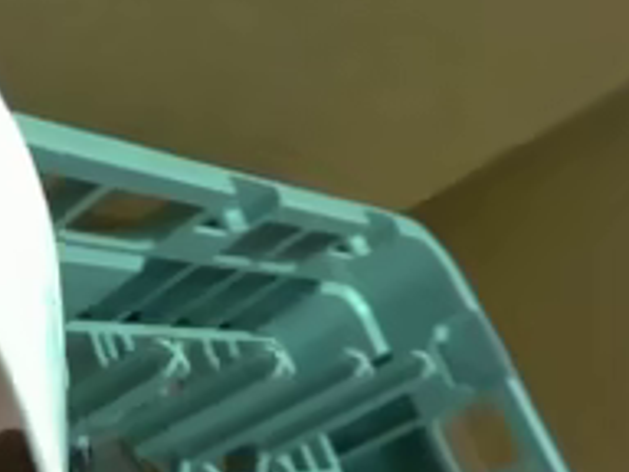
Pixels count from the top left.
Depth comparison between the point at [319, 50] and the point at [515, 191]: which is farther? The point at [515, 191]
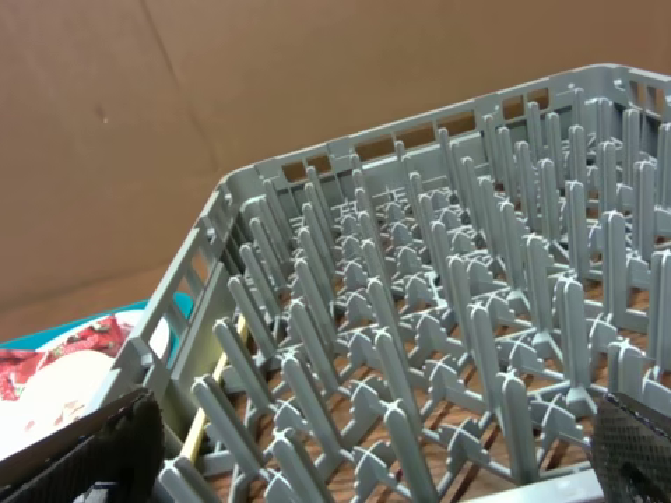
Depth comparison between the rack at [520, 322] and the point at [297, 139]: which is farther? The point at [297, 139]
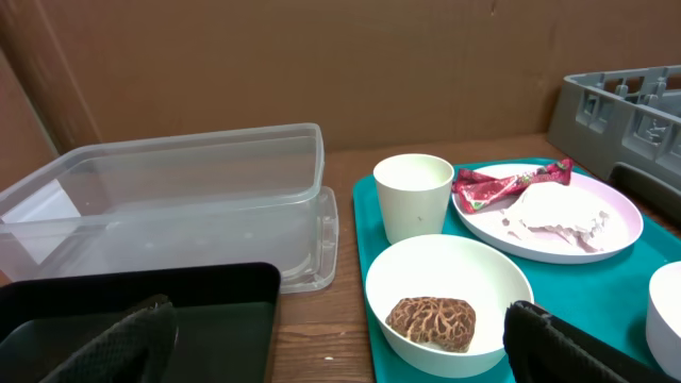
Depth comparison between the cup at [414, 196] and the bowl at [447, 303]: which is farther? The cup
